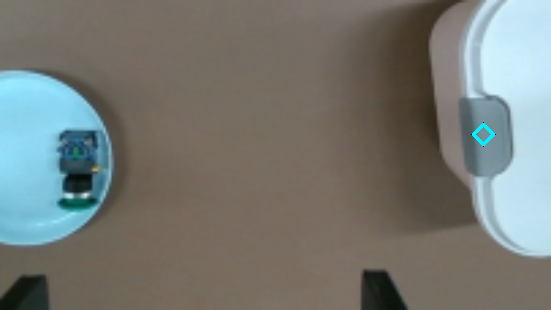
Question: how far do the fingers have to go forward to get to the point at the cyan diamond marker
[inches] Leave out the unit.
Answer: 10.0

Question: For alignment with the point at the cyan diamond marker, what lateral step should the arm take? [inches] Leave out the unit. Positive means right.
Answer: 8.0

